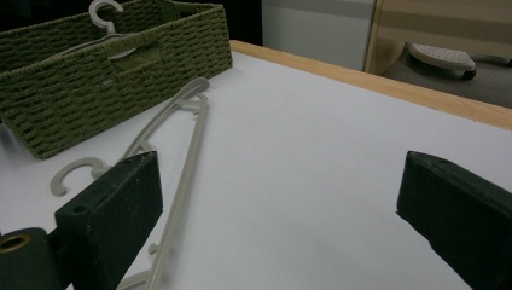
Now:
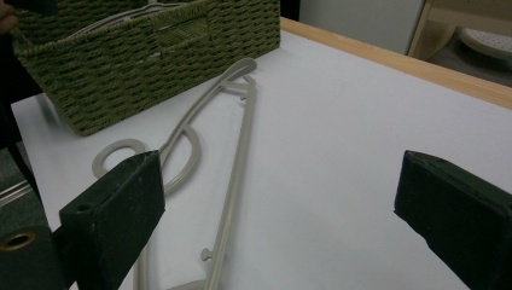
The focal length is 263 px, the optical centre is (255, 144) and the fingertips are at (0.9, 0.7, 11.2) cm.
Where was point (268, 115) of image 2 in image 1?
[218, 126]
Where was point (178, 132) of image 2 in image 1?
[134, 147]
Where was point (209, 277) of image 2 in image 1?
[154, 267]
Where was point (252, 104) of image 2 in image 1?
[204, 118]
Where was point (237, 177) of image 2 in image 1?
[185, 180]
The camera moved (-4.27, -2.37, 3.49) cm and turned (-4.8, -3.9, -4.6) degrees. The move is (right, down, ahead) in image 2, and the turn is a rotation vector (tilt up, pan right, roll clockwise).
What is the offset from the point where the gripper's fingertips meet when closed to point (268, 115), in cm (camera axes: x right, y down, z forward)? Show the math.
Same point in image 1: (218, 126)
Lens distortion: small
Without the rotation = (218, 126) rotated by (4.8, 3.9, 4.6) degrees = (238, 102)
Disparity in x = 238 − 268 = -30 px
Pixels from centre = 238 − 255 = -17 px
Depth = (focal length × move right − pixels from centre × move ahead) / disparity = (263 × (-4.27) − (-17) × 3.49) / (-30) = (-1123.01 − (-59.33)) / (-30) = -1063.68 / (-30) = 35.5 cm
Right of the camera = (x − centre x) × depth / focal length = (268 − 255) × 35.5 / 263 = 1.8 cm
Down from the camera = (y − centre y) × depth / focal length = (115 − 144) × 35.5 / 263 = -3.9 cm
From the fingertips = (right, down, depth) − fingertips = (1.8, -3.9, 35.5) − (0.9, 0.7, 11.2) = (0.9, -4.6, 24.3) cm
Between the fingers? no
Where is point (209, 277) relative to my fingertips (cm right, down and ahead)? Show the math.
Same point in image 1: (154, 267)
Lens distortion: small
Without the rotation = (154, 267) rotated by (4.8, 3.9, 4.6) degrees = (169, 231)
Disparity in y = 231 − 277 = -46 px
Pixels from centre = 231 − 144 = 87 px
Depth = (focal length × move down − pixels from centre × move ahead) / disparity = (263 × (-2.37) − 87 × 3.49) / (-46) = (-623.31 − 303.63) / (-46) = -926.94 / (-46) = 20.2 cm
Right of the camera = (x − centre x) × depth / focal length = (209 − 255) × 20.2 / 263 = -3.5 cm
Down from the camera = (y − centre y) × depth / focal length = (277 − 144) × 20.2 / 263 = 10.2 cm
From the fingertips = (right, down, depth) − fingertips = (-3.5, 10.2, 20.2) − (0.9, 0.7, 11.2) = (-4.4, 9.5, 9.0) cm
Between the fingers? no
